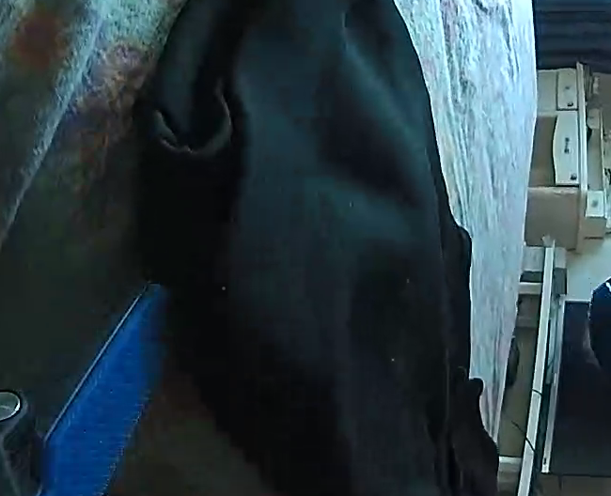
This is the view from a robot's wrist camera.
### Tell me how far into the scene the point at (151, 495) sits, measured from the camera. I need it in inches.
The point at (151, 495) sits about 6.0 in away.

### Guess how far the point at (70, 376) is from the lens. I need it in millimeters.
Estimated at 94 mm.

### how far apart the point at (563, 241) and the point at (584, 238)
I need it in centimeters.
Just about 16.0 cm.

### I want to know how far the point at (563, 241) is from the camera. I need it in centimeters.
I'd say 288.7 cm.

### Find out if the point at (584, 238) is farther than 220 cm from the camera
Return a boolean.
true

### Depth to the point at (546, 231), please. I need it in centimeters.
It's roughly 284.8 cm from the lens.

